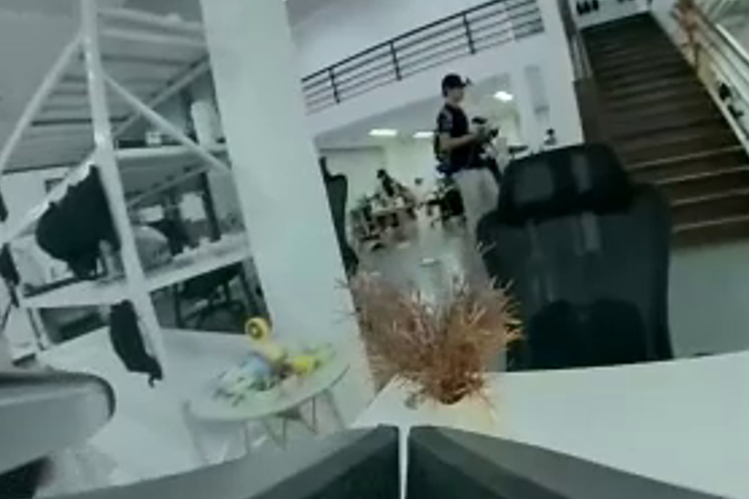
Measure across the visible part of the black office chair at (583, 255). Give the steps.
True size ≈ 46.9 cm
Opposite edges: (485, 262), (668, 249)
Apparent size = √((668 − 485)² + (262 − 249)²) = 183 px
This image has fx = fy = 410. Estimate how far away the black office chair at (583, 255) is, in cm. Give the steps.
Depth = focal length × true size ÷ apparent size = 410 × 46.9 ÷ 183 = 105.1 cm
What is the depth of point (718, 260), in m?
2.142
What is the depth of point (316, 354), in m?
1.158
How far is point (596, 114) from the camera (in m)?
2.523
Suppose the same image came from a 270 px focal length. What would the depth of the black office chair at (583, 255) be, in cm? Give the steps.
Depth = focal length × true size ÷ apparent size = 270 × 46.9 ÷ 183 = 69.2 cm
